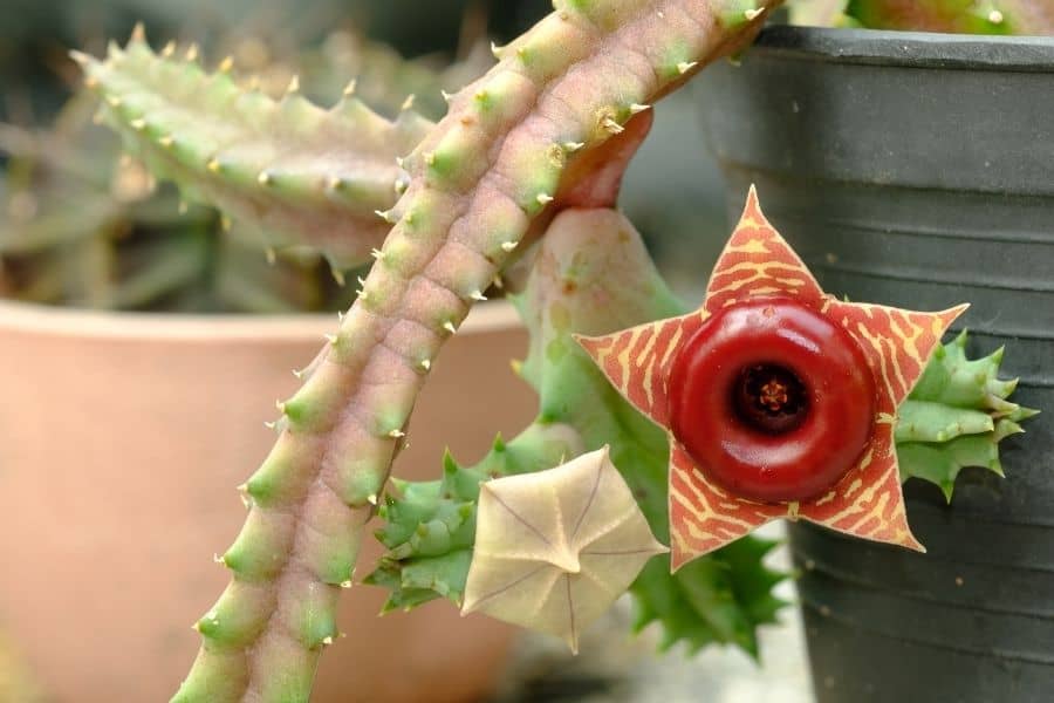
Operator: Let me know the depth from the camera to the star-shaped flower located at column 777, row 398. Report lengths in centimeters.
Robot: about 33.0 cm
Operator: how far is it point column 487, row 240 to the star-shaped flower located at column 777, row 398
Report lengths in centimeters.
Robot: about 5.0 cm
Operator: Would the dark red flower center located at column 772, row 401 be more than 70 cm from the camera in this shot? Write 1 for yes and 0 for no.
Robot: 0
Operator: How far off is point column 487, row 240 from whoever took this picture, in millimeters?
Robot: about 321 mm
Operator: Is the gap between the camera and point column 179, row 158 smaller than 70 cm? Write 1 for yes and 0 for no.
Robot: 1
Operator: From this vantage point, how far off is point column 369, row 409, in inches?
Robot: about 12.4 in
